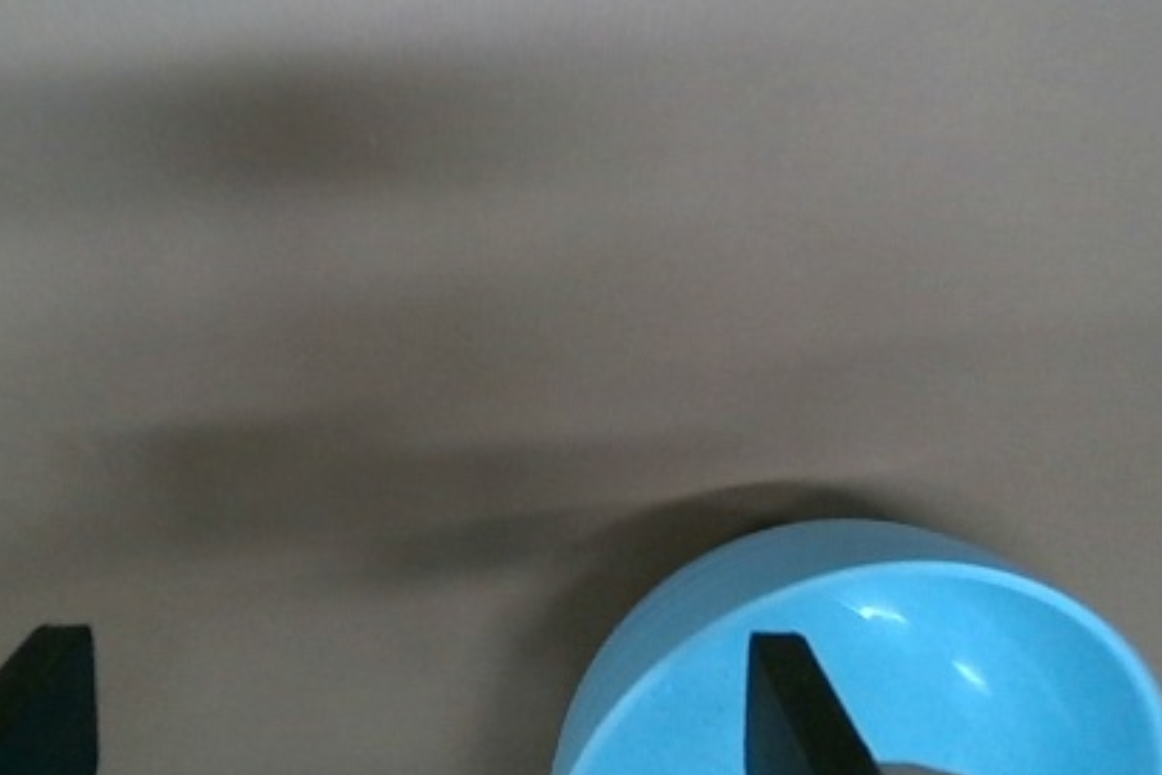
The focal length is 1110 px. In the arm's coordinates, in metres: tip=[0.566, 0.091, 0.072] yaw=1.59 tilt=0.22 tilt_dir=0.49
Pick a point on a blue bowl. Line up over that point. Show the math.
Blue bowl: pixel (972, 668)
Spot straight below the gripper: (411, 416)
Error right in the image ≈ 0.130 m
Error up in the image ≈ -0.069 m
Image right, in the arm's axes = (cos(yaw), sin(yaw)) = (cos(1.59), sin(1.59)) = (-0.019, 1.000)
Image up, in the arm's axes = (-sin(yaw), cos(yaw)) = (-1.000, -0.019)
Move = error right × image right + error up × image up = 0.130 × (-0.019, 1.000) + (-0.069) × (-1.000, -0.019) = (0.067, 0.131) m
New position = tip + move = (0.566, 0.091) + (0.067, 0.131) = (0.633, 0.222) m
Length of the move = √(0.067² + 0.131²) = 0.147 m
Lined up to begin with (within 0.02 m)? 0.147 ≥ 0.02, so no
